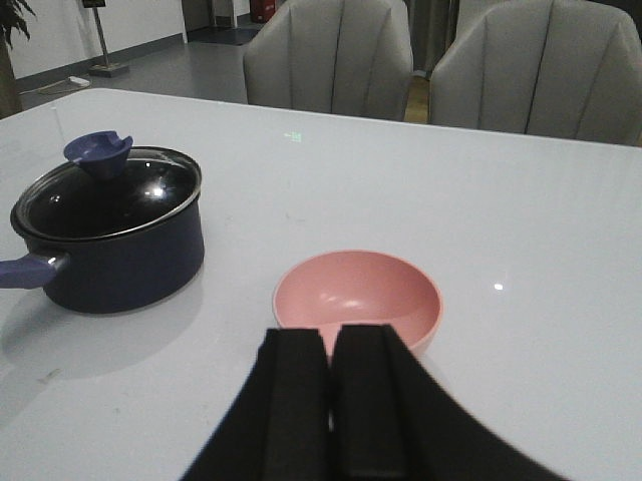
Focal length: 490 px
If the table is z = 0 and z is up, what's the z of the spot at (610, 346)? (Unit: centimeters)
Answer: 0.0
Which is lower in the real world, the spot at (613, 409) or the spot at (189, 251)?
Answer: spot at (613, 409)
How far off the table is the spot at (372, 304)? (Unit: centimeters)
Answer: 1.6
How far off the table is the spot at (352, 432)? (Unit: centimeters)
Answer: 23.9
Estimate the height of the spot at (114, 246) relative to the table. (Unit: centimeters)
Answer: 7.9
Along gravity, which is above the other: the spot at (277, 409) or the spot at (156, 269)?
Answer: spot at (277, 409)
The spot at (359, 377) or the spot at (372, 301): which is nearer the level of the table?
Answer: spot at (372, 301)
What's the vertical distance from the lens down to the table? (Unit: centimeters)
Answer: 30.8
